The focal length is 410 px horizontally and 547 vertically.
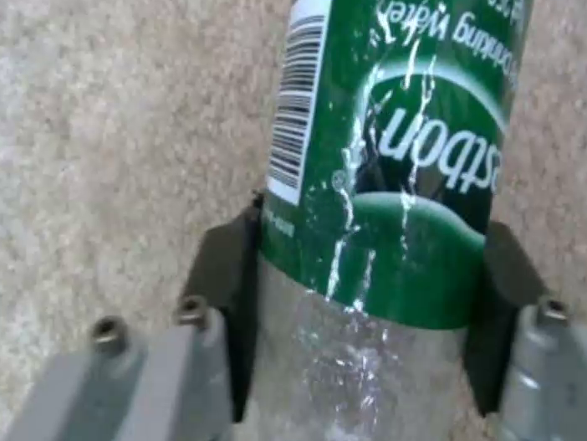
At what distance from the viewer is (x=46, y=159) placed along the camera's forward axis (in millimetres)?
146

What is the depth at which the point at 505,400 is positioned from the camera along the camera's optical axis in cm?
8.8

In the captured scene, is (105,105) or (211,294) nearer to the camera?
(211,294)

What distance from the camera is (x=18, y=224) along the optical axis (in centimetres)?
14.6

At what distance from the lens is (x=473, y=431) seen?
0.424ft

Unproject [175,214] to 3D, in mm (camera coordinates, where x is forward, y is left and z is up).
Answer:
(141, 40, 1)

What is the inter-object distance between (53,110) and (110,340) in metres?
0.10

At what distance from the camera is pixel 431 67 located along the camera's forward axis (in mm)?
84

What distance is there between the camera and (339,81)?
0.09 meters

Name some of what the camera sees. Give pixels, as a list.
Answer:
- water bottle (385, 153)

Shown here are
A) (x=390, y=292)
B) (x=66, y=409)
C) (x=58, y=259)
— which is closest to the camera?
(x=66, y=409)

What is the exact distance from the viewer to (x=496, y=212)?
131 millimetres

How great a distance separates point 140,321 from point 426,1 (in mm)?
116

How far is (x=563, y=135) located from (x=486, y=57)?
0.212 feet

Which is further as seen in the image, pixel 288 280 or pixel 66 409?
pixel 288 280

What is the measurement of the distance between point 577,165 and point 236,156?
0.11 m

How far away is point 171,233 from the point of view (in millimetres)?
141

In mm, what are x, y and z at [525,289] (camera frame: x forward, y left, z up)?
(89, -52, -12)
